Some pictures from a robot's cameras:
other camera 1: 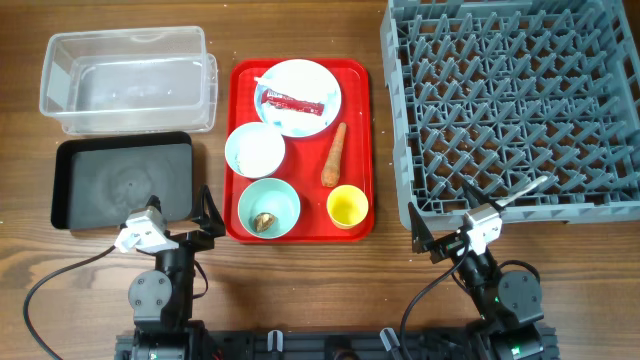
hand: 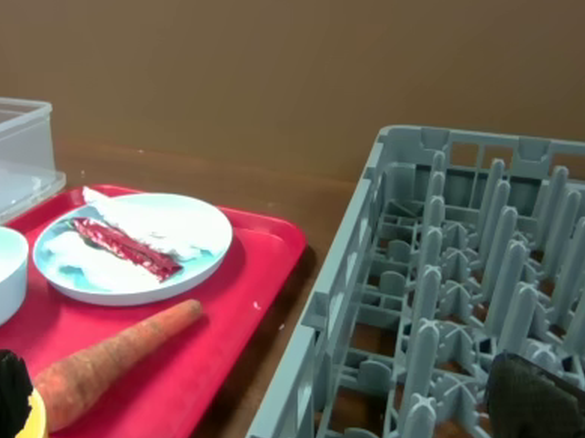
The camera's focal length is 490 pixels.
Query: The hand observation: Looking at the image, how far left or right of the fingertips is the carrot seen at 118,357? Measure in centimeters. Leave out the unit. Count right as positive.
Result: -9.0
